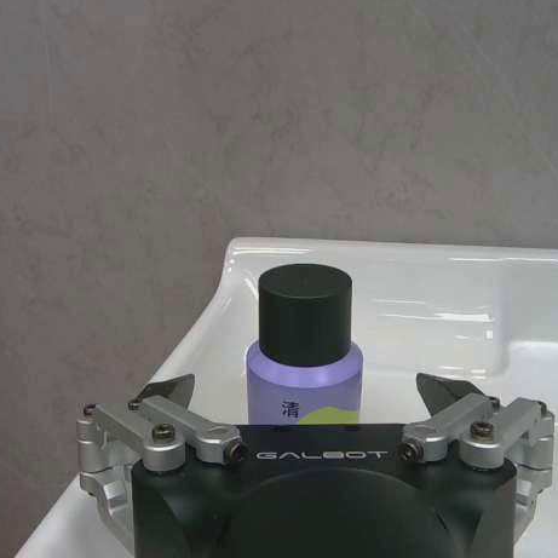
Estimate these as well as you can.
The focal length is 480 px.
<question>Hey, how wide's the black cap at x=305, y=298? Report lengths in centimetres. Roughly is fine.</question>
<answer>roughly 3 centimetres</answer>
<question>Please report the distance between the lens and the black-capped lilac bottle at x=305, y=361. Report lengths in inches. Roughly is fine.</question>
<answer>roughly 7 inches</answer>
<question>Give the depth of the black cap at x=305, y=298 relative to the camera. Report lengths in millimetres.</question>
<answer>roughly 161 millimetres</answer>
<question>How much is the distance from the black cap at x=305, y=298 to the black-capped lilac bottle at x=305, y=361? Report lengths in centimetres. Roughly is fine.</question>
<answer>roughly 2 centimetres</answer>
